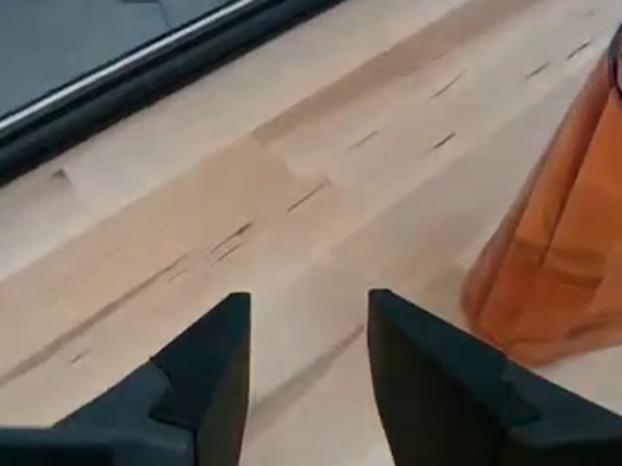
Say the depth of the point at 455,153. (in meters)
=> 0.337 m.
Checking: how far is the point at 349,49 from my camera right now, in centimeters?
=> 36.8 cm.
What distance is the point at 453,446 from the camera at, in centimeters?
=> 7.2 cm.
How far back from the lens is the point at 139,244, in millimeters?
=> 288 mm.
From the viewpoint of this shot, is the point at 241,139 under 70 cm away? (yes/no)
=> Yes.
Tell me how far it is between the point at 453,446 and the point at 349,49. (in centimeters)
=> 33.1 cm.
